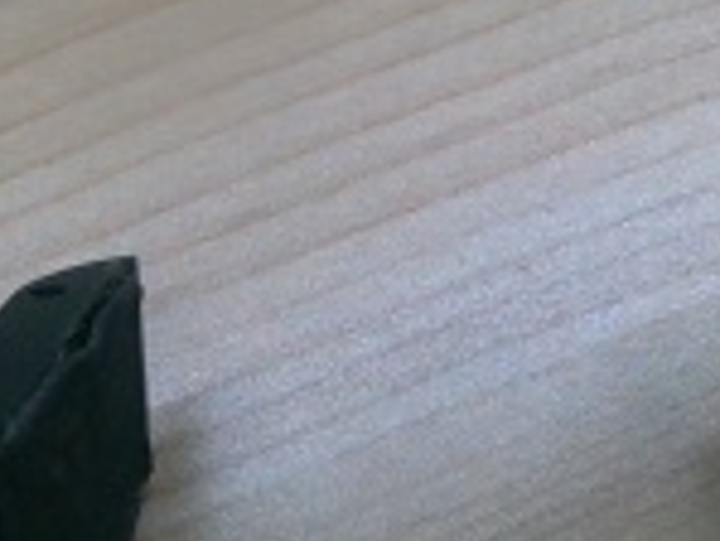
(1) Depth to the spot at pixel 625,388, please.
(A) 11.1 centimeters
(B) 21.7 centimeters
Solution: A
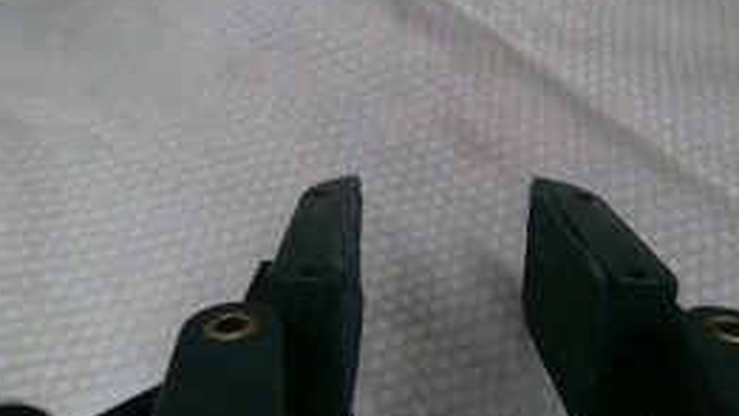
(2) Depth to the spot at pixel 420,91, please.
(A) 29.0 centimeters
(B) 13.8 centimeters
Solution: B
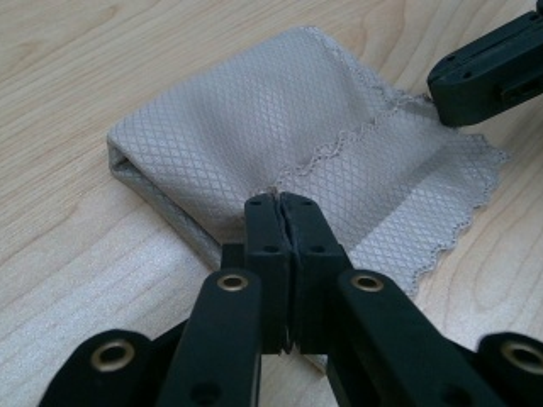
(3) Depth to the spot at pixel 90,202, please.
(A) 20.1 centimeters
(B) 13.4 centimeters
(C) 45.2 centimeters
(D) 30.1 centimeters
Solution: B
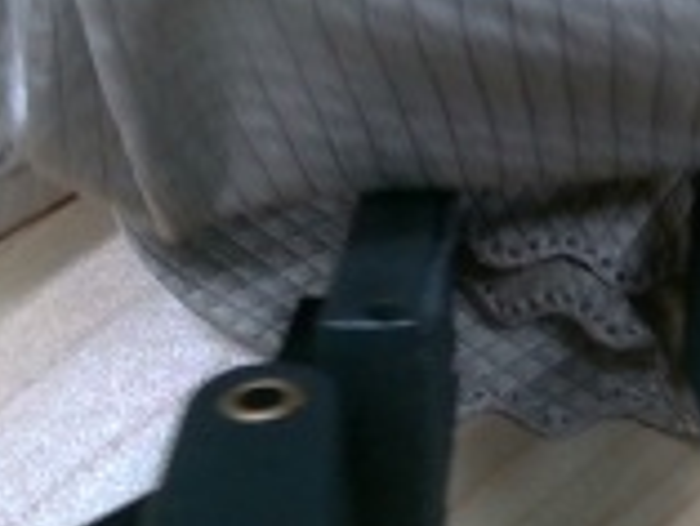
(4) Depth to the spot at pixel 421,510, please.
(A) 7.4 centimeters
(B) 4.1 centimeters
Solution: A
